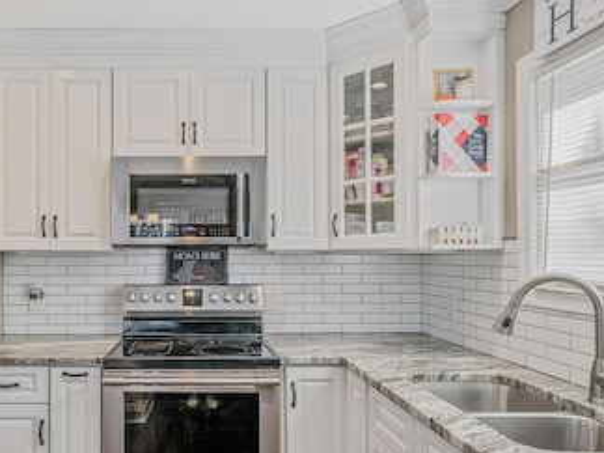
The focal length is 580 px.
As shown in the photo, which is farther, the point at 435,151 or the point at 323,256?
the point at 323,256

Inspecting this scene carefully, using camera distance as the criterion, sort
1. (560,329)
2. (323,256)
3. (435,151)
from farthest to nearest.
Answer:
(323,256) > (435,151) > (560,329)

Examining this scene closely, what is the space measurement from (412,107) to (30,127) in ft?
6.07

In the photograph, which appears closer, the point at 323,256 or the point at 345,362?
the point at 345,362

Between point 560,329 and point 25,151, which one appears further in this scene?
point 25,151

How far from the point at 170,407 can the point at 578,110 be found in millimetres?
1949

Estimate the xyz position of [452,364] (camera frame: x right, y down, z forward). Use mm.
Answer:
(581, 557, 2461)

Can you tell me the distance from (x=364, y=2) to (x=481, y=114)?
0.72 metres

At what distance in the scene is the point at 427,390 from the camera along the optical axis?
2.12m

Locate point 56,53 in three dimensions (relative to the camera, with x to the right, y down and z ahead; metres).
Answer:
(-1.24, -0.88, 2.83)

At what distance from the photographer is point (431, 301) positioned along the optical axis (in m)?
3.35

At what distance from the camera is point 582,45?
2266 millimetres

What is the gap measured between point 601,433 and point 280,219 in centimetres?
169

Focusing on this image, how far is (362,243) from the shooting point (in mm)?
2973

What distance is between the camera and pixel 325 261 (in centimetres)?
338

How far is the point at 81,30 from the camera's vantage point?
2.82m

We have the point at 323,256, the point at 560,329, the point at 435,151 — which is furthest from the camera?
the point at 323,256

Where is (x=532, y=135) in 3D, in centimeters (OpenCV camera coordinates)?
(88, -35, 256)

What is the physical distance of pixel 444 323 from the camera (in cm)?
319

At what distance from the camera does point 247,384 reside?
8.31ft

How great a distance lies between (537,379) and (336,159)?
1.40 metres

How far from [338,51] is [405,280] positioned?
1.31 meters

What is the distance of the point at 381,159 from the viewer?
295cm
